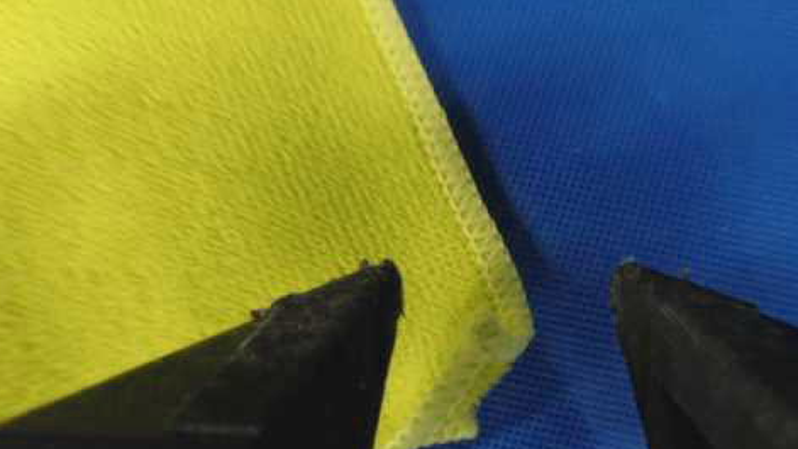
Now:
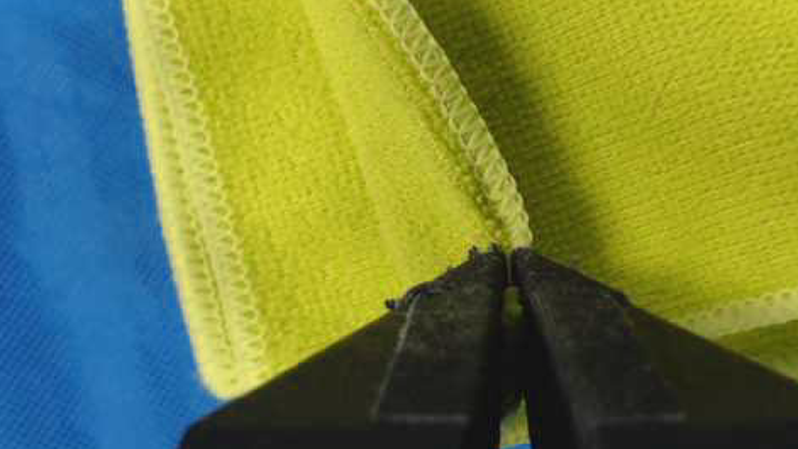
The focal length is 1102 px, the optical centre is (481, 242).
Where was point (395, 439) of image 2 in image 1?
on the gripper
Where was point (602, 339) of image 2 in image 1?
on the gripper
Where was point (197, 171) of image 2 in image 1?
out of view
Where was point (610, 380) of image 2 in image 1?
on the gripper
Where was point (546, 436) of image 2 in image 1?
on the gripper
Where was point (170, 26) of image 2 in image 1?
out of view
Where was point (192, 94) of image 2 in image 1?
out of view
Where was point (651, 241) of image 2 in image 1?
out of view
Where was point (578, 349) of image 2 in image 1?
on the gripper
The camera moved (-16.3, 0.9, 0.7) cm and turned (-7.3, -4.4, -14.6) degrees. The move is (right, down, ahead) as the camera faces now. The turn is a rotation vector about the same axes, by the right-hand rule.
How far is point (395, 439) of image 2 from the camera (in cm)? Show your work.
Same point in image 1: it moves with the camera, so can't triangulate
Estimated depth ≈ 8.6 cm
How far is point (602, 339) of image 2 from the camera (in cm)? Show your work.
Same point in image 1: it moves with the camera, so can't triangulate
Estimated depth ≈ 11.3 cm
